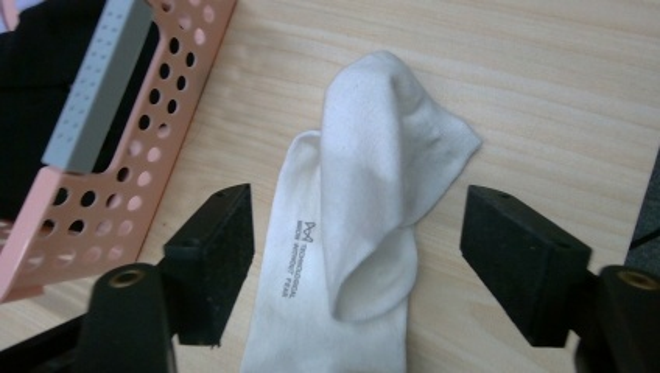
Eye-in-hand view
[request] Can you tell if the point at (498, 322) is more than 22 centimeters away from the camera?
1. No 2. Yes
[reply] 1
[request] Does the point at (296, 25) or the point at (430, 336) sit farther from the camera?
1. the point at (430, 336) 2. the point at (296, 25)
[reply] 2
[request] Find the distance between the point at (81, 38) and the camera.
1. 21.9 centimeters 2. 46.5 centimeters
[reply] 1
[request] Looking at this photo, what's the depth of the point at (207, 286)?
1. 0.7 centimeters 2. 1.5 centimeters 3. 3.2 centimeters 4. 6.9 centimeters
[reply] 4
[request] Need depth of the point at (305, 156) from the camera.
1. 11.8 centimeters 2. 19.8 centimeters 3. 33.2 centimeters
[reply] 2
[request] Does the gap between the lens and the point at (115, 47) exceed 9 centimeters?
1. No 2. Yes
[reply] 2
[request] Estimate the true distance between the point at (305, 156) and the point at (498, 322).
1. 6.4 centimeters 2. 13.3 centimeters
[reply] 2
